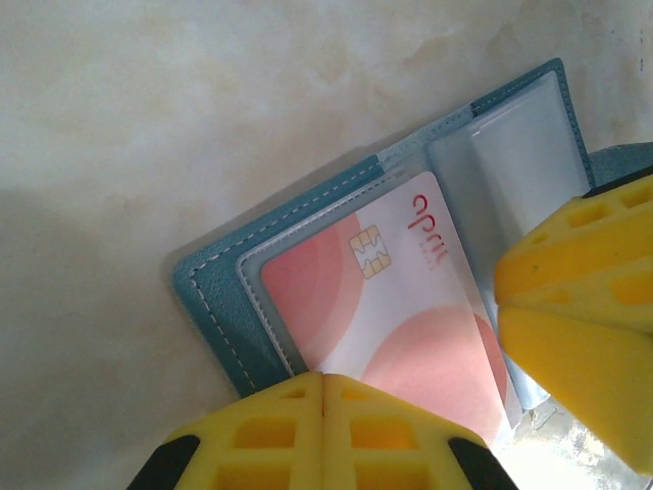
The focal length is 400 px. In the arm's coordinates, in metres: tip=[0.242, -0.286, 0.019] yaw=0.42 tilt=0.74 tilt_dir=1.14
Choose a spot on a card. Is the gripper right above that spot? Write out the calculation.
Card: pixel (378, 301)
Spot straight below the gripper: (309, 387)
Error right in the picture: about 0.015 m
Error up in the picture: about 0.021 m
Picture right, in the arm's axes = (cos(yaw), sin(yaw)) = (cos(0.42), sin(0.42)) = (0.913, 0.408)
Picture up, in the arm's axes = (-sin(yaw), cos(yaw)) = (-0.408, 0.913)
Move = error right * picture right + error up * picture up = 0.015 * (0.913, 0.408) + 0.021 * (-0.408, 0.913) = (0.005, 0.025) m
Goal = tip + move = (0.242, -0.286) + (0.005, 0.025) = (0.247, -0.261) m
Distance to move = sqrt(0.005^2 + 0.025^2) = 0.025 m
Lined up (within 0.02 m)? 0.025 >= 0.02, so no
